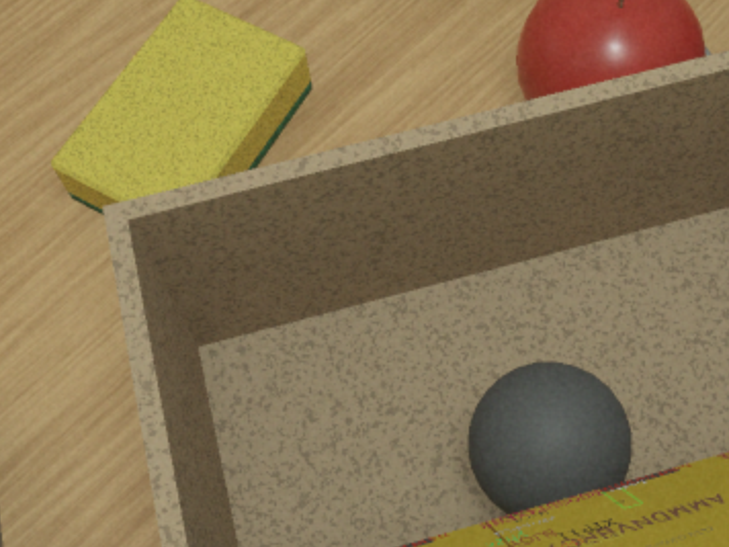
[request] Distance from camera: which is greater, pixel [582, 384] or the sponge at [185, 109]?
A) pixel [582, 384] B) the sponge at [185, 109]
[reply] B
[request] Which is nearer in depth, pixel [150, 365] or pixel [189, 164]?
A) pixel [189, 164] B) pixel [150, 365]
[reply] B
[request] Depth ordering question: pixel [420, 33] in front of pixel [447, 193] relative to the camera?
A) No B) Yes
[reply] A
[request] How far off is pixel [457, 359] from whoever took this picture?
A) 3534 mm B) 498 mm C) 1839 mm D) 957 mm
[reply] B
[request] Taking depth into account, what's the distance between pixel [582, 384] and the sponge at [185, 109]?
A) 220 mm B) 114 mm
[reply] A
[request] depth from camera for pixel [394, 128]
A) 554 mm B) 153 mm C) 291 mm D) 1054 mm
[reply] A
